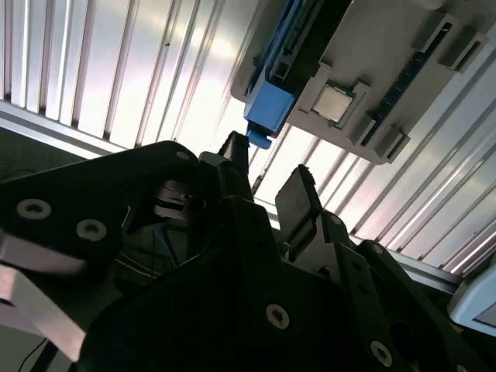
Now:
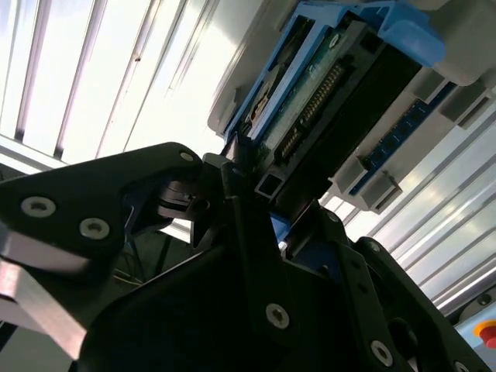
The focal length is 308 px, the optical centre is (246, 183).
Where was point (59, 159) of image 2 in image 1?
[107, 140]
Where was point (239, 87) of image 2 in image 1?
[255, 56]
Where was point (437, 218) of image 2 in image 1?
[450, 166]
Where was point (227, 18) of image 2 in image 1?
out of view
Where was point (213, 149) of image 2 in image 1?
[236, 119]
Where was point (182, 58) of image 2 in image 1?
[204, 39]
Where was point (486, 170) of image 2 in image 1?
[491, 115]
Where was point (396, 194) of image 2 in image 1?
[405, 142]
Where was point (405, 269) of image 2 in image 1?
[425, 222]
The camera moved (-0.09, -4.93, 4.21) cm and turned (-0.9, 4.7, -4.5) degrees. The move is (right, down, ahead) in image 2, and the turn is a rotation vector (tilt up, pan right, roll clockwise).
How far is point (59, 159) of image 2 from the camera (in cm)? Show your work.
In image 1: (107, 140)
Lens distortion: small
Corrected for the turn = (107, 140) rotated by (0.9, -4.7, 4.5) degrees = (79, 121)
Parallax in y = 121 − 159 = -38 px
Pixels from centre = 121 − 183 = -62 px
Depth = (focal length × move down − pixels from centre × move ahead) / parallax = (308 × (-4.93) − (-62) × 4.21) / (-38) = (-1518.44 − (-261.02)) / (-38) = -1257.42 / (-38) = 33.1 cm
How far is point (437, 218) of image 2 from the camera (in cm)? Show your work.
In image 1: (450, 166)
Lens distortion: small
Corrected for the turn = (450, 166) rotated by (0.9, -4.7, 4.5) degrees = (416, 176)
Parallax in y = 176 − 218 = -42 px
Pixels from centre = 176 − 183 = -7 px
Depth = (focal length × move down − pixels from centre × move ahead) / parallax = (308 × (-4.93) − (-7) × 4.21) / (-42) = (-1518.44 − (-29.47)) / (-42) = -1488.97 / (-42) = 35.5 cm
